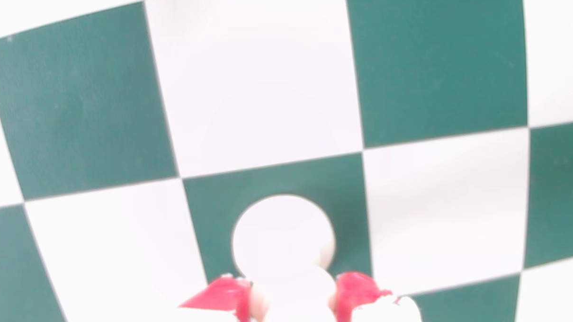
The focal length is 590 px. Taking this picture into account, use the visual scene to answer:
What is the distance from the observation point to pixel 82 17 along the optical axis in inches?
4.23

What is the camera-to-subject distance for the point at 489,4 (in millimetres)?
110

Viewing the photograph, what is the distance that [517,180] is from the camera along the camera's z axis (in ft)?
0.408

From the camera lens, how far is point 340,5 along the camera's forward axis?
10.9 centimetres

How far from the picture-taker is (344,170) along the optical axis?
0.122 meters

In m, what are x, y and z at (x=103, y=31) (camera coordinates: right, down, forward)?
(-0.036, -0.026, 0.109)

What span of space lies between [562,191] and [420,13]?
0.056 m

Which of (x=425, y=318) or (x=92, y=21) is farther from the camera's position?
(x=425, y=318)

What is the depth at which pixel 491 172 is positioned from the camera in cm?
12.3

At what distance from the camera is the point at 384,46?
0.369ft

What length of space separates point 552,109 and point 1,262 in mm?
135

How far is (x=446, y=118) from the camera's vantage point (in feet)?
0.388

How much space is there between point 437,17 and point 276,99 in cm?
3.7

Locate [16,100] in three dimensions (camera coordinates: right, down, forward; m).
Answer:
(-0.057, -0.013, 0.113)

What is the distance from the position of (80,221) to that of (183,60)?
0.043 metres

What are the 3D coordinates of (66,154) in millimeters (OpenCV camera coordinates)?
(-47, -2, 117)

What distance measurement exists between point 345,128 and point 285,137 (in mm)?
12

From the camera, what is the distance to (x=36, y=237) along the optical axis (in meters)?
0.124

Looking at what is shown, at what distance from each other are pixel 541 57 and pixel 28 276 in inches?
5.10
